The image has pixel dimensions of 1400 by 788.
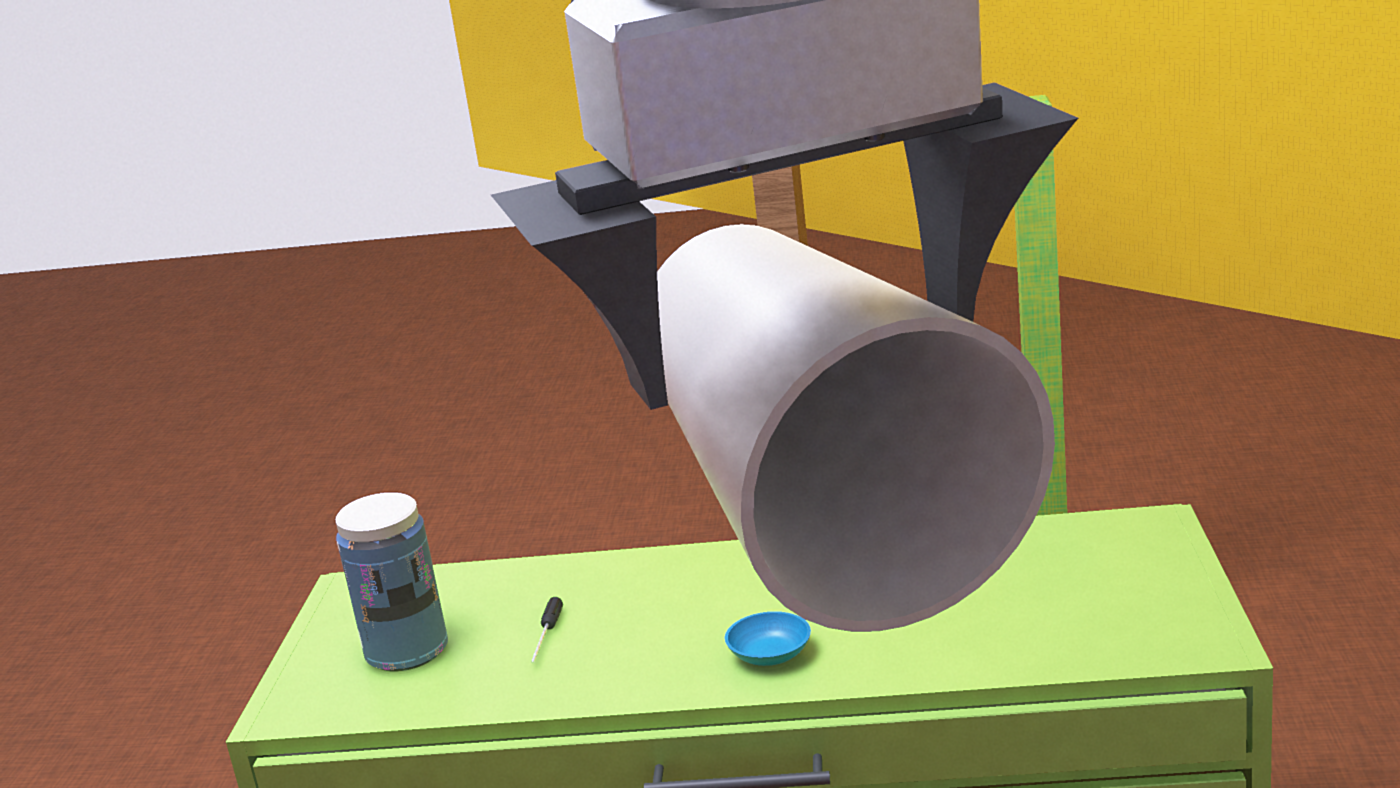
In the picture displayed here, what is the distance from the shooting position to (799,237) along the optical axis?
2233 millimetres

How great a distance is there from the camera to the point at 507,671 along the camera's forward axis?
1461mm

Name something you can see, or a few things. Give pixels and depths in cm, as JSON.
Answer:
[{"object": "cup", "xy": [864, 442], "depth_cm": 42.5}]

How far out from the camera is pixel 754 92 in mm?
347

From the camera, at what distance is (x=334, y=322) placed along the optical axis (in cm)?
389.6

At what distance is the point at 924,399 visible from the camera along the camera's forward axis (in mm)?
410

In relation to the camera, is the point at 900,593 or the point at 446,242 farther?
the point at 446,242

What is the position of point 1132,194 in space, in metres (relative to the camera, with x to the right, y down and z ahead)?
(0.914, -0.422, 3.344)

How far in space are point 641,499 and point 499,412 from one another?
568mm

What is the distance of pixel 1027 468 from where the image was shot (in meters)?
0.374

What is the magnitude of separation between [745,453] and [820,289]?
0.164 ft

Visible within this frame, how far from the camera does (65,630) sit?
2569 millimetres

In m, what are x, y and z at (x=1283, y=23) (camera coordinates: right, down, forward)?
(1.092, -0.693, 2.960)

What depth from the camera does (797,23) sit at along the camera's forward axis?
0.344 m

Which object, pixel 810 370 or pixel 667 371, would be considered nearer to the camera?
pixel 810 370

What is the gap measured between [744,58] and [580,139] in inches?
177.12

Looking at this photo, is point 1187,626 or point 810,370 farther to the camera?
point 1187,626

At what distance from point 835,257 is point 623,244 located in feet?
11.698
